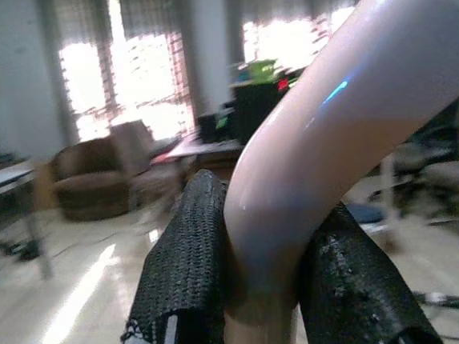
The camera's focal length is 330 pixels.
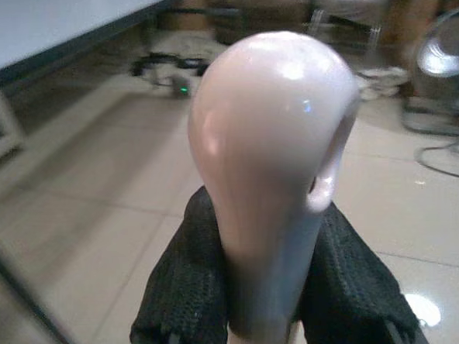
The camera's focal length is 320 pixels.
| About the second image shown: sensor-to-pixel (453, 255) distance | 87.1 centimetres |
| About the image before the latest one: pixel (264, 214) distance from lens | 6.5 centimetres |
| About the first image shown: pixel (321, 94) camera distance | 6.1 centimetres |
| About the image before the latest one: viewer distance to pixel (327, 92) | 6.0 centimetres |
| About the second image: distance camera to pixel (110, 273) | 86.8 centimetres |
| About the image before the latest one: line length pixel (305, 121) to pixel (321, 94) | 0.6 centimetres |
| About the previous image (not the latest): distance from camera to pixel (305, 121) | 6.1 centimetres |
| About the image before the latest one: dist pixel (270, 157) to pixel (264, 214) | 1.2 centimetres |
